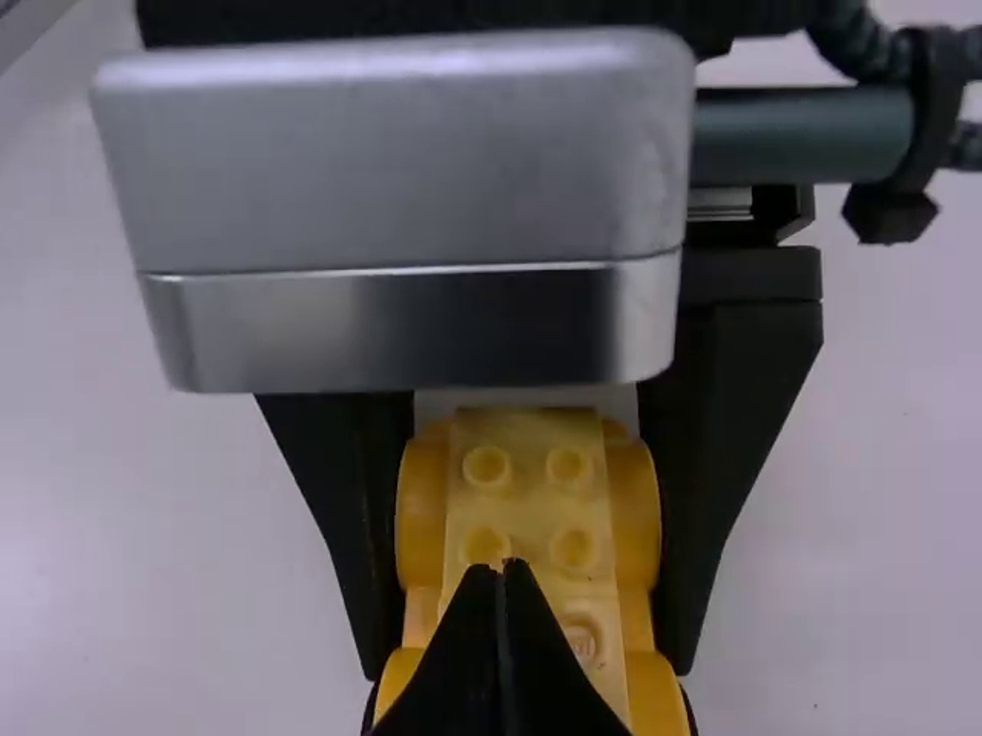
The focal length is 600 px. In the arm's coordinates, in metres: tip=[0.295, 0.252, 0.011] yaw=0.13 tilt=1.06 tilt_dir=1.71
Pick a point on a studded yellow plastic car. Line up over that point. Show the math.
Studded yellow plastic car: at (527, 514)
Spot straight below the gripper: (501, 656)
Error right in the picture ≈ 0.005 m
Error up in the picture ≈ 0.013 m
Picture right, in the arm's axes = (cos(yaw), sin(yaw)) = (cos(0.13), sin(0.13)) = (0.992, 0.130)
Picture up, in the arm's axes = (-sin(yaw), cos(yaw)) = (-0.130, 0.992)
Move = error right · picture right + error up · picture up = 0.005 · (0.992, 0.130) + 0.013 · (-0.130, 0.992) = (0.003, 0.014) m
New position = tip + move = (0.295, 0.252) + (0.003, 0.014) = (0.298, 0.266) m
Distance to move = √(0.003² + 0.014²) = 0.014 m
Lined up before the move (within 0.02 m)? 0.014 < 0.02, so yes
